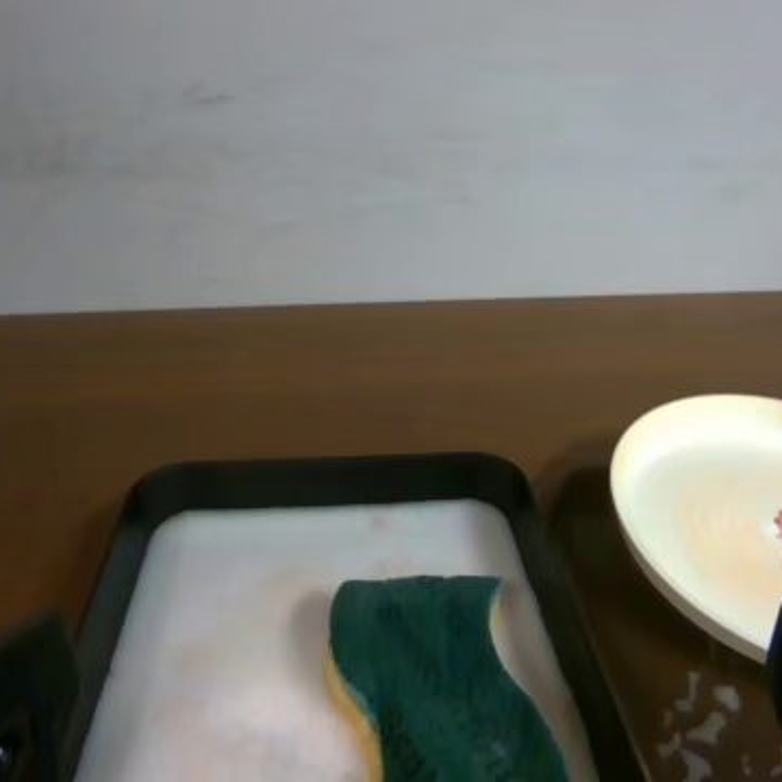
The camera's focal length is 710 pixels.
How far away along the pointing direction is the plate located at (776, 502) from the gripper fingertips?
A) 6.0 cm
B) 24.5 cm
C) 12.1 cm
B)
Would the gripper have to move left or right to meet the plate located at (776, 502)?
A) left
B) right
B)
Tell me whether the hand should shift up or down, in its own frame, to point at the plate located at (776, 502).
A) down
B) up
A)
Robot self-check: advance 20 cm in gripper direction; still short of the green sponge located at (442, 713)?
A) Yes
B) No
B)
